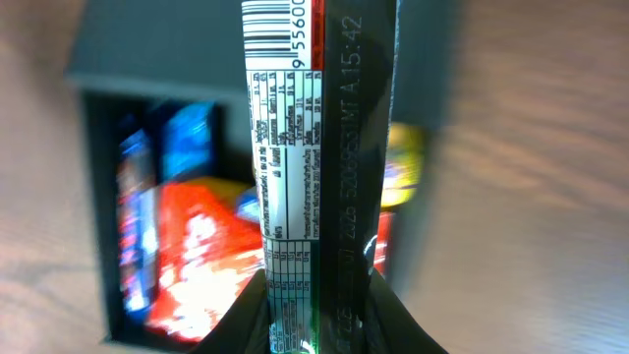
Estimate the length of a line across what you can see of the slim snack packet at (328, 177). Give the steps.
Actual size: about 2.6 cm
Edge pixels: (257, 177), (382, 177)
Size in pixels = 382 - 257 = 125 px
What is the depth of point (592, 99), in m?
0.212
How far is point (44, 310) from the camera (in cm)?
33.6
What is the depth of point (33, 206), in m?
0.296
